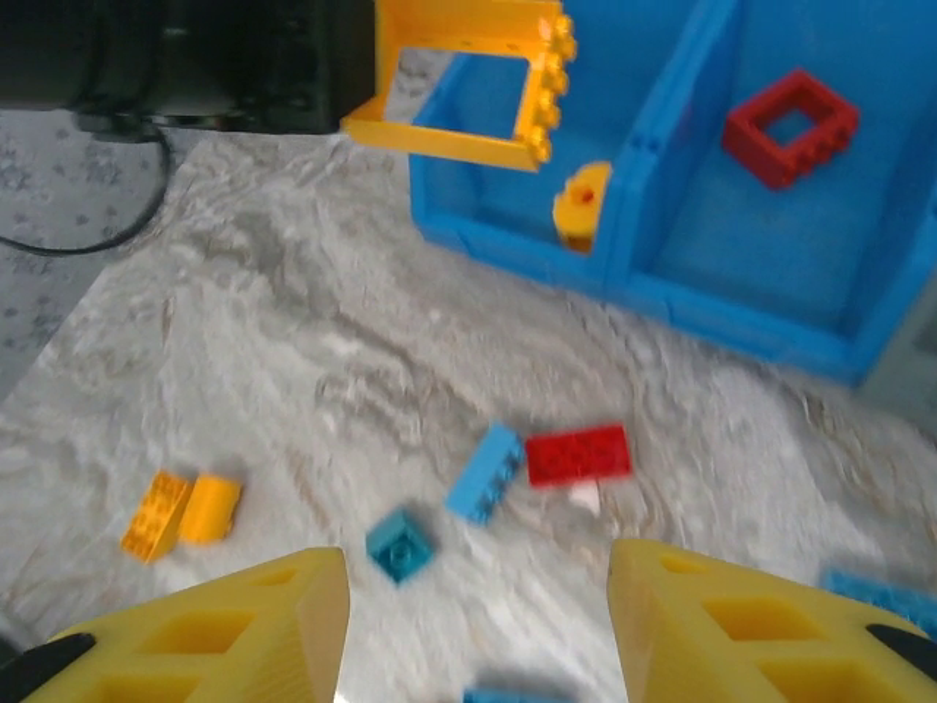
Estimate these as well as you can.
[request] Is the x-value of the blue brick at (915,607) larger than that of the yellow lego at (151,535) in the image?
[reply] yes
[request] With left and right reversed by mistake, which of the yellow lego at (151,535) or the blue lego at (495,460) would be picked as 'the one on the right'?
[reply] the yellow lego
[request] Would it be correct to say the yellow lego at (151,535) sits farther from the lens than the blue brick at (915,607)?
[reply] yes
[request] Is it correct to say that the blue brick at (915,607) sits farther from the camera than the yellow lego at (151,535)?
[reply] no
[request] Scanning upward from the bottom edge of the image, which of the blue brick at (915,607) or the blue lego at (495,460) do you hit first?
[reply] the blue brick
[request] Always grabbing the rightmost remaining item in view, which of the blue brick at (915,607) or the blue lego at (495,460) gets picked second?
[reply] the blue lego
